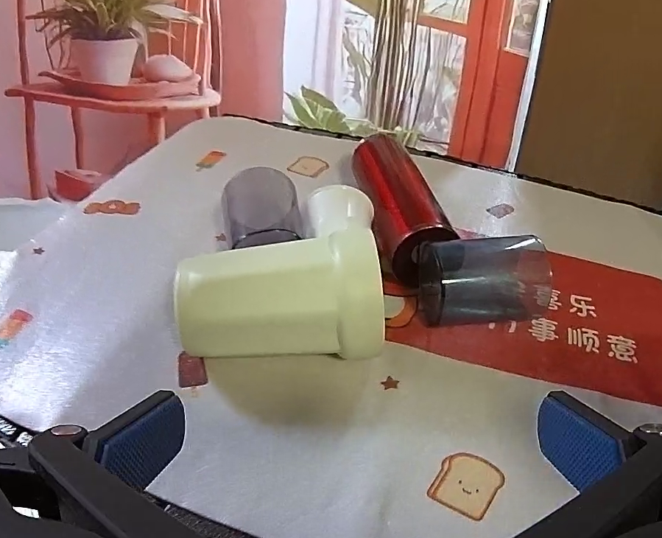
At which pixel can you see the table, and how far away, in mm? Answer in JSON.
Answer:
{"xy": [294, 474], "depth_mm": 318}

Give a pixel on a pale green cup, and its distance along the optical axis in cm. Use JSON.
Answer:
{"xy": [280, 294], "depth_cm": 34.5}

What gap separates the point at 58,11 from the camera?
0.809 meters

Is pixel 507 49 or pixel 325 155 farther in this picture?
pixel 507 49

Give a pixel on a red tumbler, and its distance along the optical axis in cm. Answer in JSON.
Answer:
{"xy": [401, 202], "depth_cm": 47.0}

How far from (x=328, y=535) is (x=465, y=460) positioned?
0.101 meters

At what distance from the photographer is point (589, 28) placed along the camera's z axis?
2.146ft

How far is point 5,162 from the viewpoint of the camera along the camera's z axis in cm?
102.3

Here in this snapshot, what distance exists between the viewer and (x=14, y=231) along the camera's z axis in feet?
3.729

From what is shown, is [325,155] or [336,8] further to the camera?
[336,8]

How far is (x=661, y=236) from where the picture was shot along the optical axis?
555 mm

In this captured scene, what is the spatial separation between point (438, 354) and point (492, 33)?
1.844ft

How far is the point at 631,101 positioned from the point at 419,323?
1.568 ft

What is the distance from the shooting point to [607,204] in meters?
0.603

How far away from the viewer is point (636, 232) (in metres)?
0.559

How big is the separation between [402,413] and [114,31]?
0.803m

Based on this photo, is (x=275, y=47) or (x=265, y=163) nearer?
(x=265, y=163)

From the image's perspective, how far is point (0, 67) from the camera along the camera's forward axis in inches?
34.84

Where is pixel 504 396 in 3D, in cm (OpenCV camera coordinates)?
(12.3, 9.1, 37.3)

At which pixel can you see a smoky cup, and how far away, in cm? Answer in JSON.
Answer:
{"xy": [482, 283], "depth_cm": 39.3}

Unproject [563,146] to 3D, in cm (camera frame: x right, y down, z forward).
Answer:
(35.2, -18.7, 77.0)
